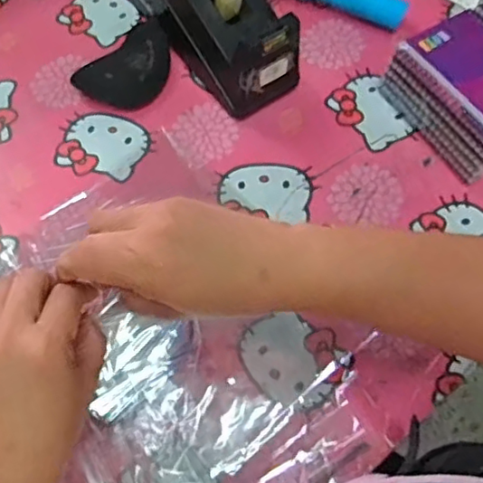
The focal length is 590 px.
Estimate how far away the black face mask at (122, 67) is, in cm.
58.6
